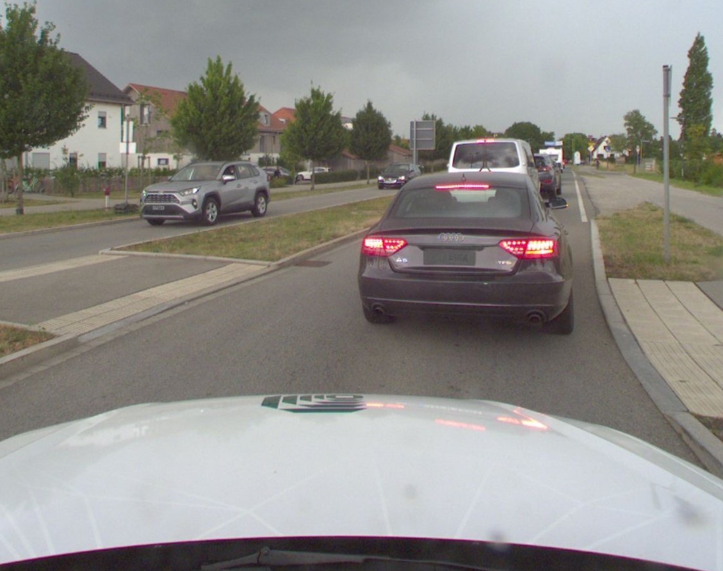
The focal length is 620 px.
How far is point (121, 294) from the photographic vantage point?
7.12m

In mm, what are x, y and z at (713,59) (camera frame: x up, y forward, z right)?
(24662, 69007, 38564)

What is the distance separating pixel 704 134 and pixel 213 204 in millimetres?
70673

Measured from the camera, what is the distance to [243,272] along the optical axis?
8.74 metres

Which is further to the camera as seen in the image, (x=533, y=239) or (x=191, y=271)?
(x=191, y=271)

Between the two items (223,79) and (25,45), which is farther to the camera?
(223,79)

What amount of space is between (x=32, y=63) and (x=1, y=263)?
10771 millimetres

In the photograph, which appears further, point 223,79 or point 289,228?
point 223,79

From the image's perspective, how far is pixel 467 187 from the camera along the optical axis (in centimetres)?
538

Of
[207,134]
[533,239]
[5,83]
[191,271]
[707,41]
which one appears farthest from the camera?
[707,41]

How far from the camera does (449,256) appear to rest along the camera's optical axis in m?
5.05

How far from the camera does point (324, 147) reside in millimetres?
39795

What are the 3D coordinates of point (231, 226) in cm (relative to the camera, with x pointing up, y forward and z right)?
(134, 1408, -305)

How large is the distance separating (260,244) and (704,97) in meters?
73.3

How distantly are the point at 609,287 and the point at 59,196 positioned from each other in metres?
30.9

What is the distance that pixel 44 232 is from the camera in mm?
14156

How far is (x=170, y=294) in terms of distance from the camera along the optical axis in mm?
7217

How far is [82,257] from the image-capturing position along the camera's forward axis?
401 inches

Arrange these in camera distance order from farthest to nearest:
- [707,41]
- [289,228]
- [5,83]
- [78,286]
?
[707,41], [5,83], [289,228], [78,286]

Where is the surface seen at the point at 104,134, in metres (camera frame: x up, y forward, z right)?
(10.26, 41.04, -18.21)

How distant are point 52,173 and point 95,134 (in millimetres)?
4699

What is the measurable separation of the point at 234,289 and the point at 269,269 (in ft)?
4.22

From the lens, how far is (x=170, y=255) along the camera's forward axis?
9.94m
